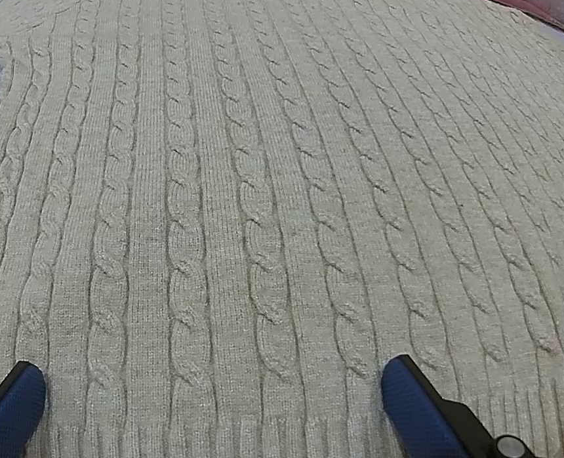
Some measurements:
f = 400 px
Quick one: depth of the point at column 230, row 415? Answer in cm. 9 centimeters
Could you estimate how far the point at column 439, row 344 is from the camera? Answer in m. 0.11 meters
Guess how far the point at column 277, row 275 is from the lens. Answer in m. 0.12 meters
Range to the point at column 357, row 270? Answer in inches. 5 inches
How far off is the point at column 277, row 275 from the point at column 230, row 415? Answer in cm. 4 centimeters
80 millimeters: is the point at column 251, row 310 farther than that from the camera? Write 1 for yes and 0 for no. 1
